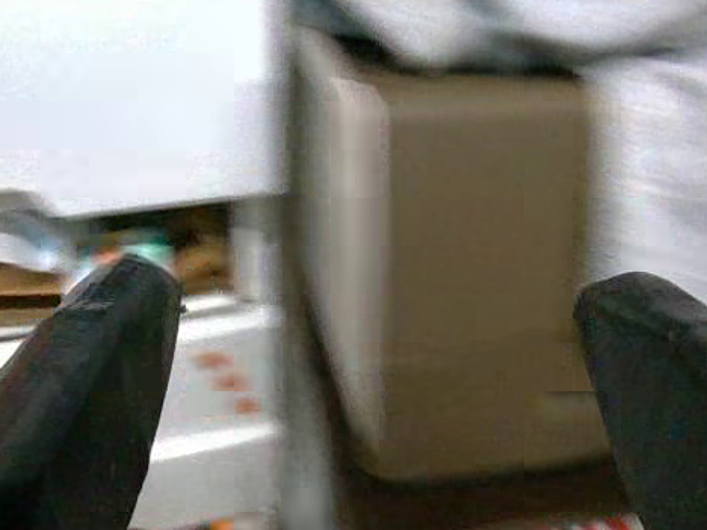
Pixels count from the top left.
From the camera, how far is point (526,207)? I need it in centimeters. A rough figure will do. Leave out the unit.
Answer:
28
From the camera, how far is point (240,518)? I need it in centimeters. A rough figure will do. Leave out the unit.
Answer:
78
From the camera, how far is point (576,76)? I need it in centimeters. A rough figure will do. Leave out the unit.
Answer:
28
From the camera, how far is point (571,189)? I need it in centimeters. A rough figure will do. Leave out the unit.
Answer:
28
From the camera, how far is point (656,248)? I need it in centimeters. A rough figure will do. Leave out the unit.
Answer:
28
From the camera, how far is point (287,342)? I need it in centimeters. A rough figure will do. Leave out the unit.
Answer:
57
